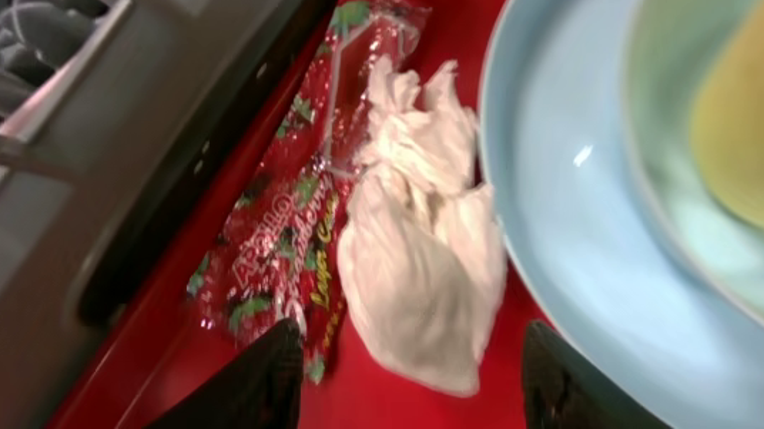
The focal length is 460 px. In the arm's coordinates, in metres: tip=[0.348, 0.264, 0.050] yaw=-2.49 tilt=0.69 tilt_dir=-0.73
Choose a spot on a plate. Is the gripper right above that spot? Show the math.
Plate: pixel (714, 374)
Spot straight below the gripper: (422, 331)
Gap right in the picture ≈ 0.077 m
Gap up in the picture ≈ -0.012 m
Picture right, in the arm's axes = (cos(yaw), sin(yaw)) = (cos(-2.49), sin(-2.49)) = (-0.795, -0.606)
Picture up, in the arm's axes = (-sin(yaw), cos(yaw)) = (0.606, -0.795)
Move = gap right * picture right + gap up * picture up = 0.077 * (-0.795, -0.606) + (-0.012) * (0.606, -0.795) = (-0.068, -0.037) m
Goal = tip + move = (0.348, 0.264) + (-0.068, -0.037) = (0.280, 0.227) m
Length of the move = sqrt((-0.068)^2 + (-0.037)^2) = 0.077 m
Lined up (within 0.02 m)? 0.077 >= 0.02, so no
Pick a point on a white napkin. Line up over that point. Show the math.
White napkin: pixel (422, 264)
Spot straight below the gripper: (422, 331)
Gap right in the picture ≈ 0.000 m
Gap up in the picture ≈ 0.016 m
Picture right, in the arm's axes = (cos(yaw), sin(yaw)) = (cos(-2.49), sin(-2.49)) = (-0.795, -0.606)
Picture up, in the arm's axes = (-sin(yaw), cos(yaw)) = (0.606, -0.795)
Move = gap right * picture right + gap up * picture up = 0.000 * (-0.795, -0.606) + 0.016 * (0.606, -0.795) = (0.010, -0.013) m
Goal = tip + move = (0.348, 0.264) + (0.010, -0.013) = (0.358, 0.251) m
Length of the move = sqrt(0.010^2 + (-0.013)^2) = 0.016 m
Lined up before moving (within 0.02 m)? 0.016 < 0.02, so yes
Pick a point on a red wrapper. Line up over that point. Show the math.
Red wrapper: pixel (264, 280)
Spot straight below the gripper: (422, 331)
Gap right in the picture ≈ -0.057 m
Gap up in the picture ≈ 0.013 m
Picture right, in the arm's axes = (cos(yaw), sin(yaw)) = (cos(-2.49), sin(-2.49)) = (-0.795, -0.606)
Picture up, in the arm's axes = (-sin(yaw), cos(yaw)) = (0.606, -0.795)
Move = gap right * picture right + gap up * picture up = -0.057 * (-0.795, -0.606) + 0.013 * (0.606, -0.795) = (0.053, 0.024) m
Goal = tip + move = (0.348, 0.264) + (0.053, 0.024) = (0.401, 0.288) m
Length of the move = sqrt(0.053^2 + 0.024^2) = 0.058 m
Lined up before moving (within 0.02 m)? 0.058 >= 0.02, so no
